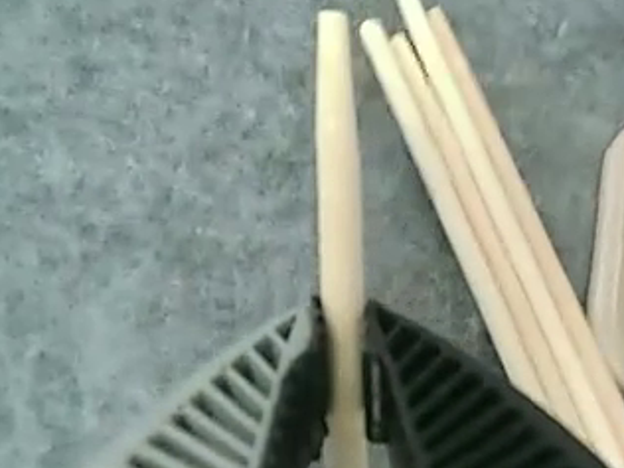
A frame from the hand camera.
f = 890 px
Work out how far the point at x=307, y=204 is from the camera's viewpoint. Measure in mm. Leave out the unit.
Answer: 186
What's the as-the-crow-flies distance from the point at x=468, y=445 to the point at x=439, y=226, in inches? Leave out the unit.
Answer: 3.7
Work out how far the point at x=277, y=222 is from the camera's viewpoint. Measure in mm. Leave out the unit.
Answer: 184
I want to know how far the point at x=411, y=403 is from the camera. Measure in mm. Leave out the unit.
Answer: 109
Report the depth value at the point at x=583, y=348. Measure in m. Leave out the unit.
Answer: 0.183
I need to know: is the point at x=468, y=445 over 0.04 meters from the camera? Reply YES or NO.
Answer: YES
